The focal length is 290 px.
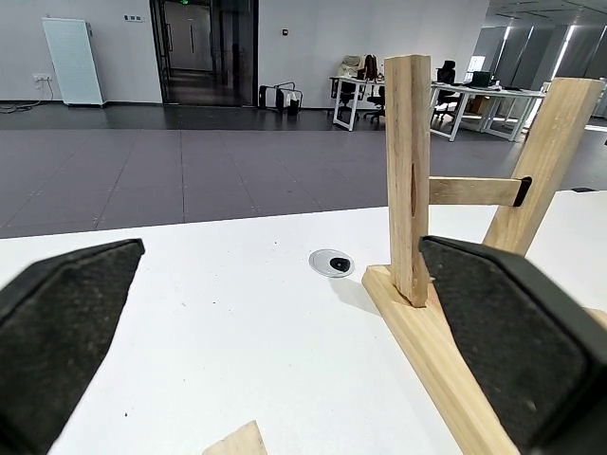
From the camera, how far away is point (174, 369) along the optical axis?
243mm

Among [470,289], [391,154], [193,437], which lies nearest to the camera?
[470,289]

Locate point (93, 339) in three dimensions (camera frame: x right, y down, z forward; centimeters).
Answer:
(-5.3, 2.6, 7.4)

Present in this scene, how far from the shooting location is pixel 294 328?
11.42 inches

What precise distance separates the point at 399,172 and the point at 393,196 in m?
0.028

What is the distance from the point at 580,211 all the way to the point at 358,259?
23.71 inches

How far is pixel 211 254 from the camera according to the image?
387mm

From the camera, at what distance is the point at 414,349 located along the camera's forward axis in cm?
26.4

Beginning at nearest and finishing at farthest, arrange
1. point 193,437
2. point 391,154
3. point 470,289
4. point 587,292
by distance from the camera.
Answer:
point 470,289
point 193,437
point 391,154
point 587,292

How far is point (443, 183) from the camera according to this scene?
273 mm

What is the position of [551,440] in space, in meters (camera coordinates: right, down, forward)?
(0.043, 0.035, 0.049)

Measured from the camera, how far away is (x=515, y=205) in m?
0.293

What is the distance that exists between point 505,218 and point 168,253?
0.402 meters

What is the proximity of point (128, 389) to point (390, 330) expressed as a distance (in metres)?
0.239

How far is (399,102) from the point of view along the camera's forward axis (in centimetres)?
24.4

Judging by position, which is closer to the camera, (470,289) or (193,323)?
(470,289)

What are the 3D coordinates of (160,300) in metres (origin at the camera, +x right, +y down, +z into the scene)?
(-0.150, 0.066, 0.310)

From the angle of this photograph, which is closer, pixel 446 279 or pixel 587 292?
pixel 446 279

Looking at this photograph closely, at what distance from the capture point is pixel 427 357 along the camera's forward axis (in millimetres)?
253

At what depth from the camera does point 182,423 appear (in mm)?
207

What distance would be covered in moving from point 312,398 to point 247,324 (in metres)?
0.097

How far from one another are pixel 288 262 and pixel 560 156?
300mm
